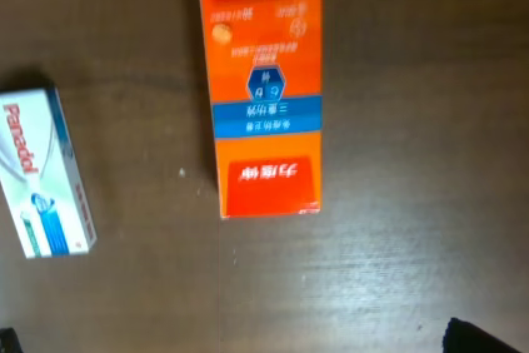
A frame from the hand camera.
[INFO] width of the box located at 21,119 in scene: 5.4 centimetres
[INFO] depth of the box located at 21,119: 27.0 centimetres
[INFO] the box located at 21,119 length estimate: 12.0 centimetres
